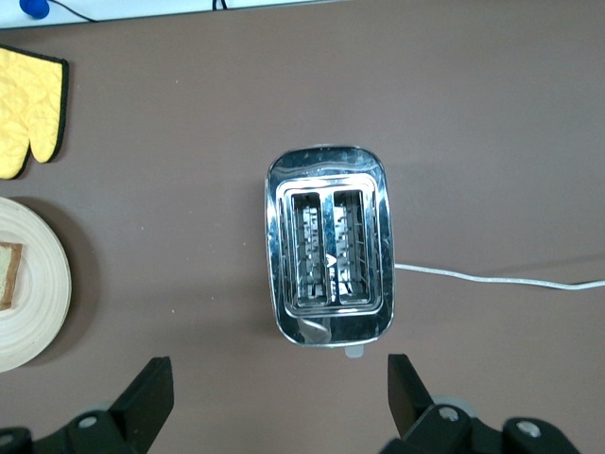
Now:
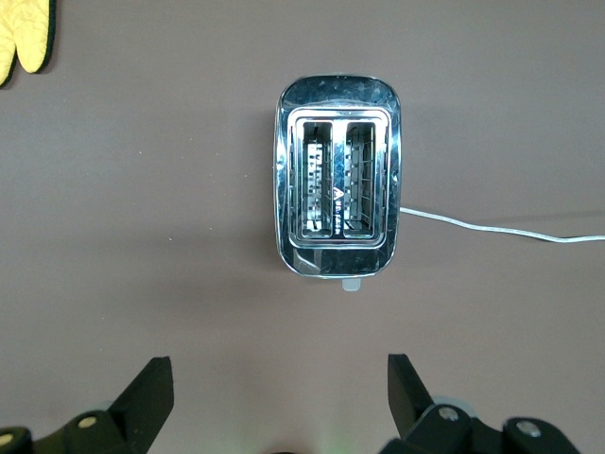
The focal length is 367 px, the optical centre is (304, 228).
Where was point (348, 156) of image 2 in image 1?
[341, 219]
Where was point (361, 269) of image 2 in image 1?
[361, 335]
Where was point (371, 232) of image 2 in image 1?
[368, 296]
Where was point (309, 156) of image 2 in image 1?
[304, 222]
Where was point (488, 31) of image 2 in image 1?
[467, 91]
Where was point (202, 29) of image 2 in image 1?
[198, 111]
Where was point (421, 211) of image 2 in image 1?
[422, 267]
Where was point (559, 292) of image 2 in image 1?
[579, 342]
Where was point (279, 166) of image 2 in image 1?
[270, 238]
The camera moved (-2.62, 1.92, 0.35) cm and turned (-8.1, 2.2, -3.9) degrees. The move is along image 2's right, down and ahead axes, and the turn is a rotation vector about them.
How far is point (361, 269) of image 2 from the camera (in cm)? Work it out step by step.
In image 1: (361, 335)
Lens distortion: small
Corrected for the turn = (361, 335) rotated by (8.1, -2.2, 3.9) degrees = (340, 283)
Disparity in x = 340 - 361 = -21 px
Pixels from centre = 340 - 304 = 36 px
Depth = (focal length × move right - pixels from centre × move ahead) / disparity = (367 × (-2.62) - 36 × 0.35) / (-21) = (-961.54 - 12.6) / (-21) = -974.14 / (-21) = 46.4 cm
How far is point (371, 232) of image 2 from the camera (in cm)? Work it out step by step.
In image 1: (368, 296)
Lens distortion: small
Corrected for the turn = (368, 296) rotated by (8.1, -2.2, 3.9) degrees = (350, 247)
Disparity in x = 350 - 371 = -21 px
Pixels from centre = 350 - 304 = 46 px
Depth = (focal length × move right - pixels from centre × move ahead) / disparity = (367 × (-2.62) - 46 × 0.35) / (-21) = (-961.54 - 16.1) / (-21) = -977.64 / (-21) = 46.6 cm
